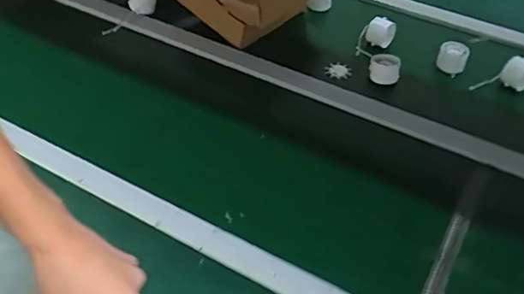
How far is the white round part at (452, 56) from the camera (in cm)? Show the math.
Edge pixels: (463, 43), (451, 77)
Actual size ≈ 6.5 cm
Size in the image = √((463 − 451)² + (77 − 43)²) = 36 px
Focal length ≈ 520 px
Distance from the camera = focal length × actual size / size in the image = 520 × 6.5 / 36 = 93.9 cm
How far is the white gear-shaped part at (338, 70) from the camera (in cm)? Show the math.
Edge pixels: (324, 72), (351, 69)
Actual size ≈ 4.8 cm
Size in the image = √((351 − 324)² + (72 − 69)²) = 27 px
Distance from the camera = focal length × actual size / size in the image = 520 × 4.8 / 27 = 92.4 cm
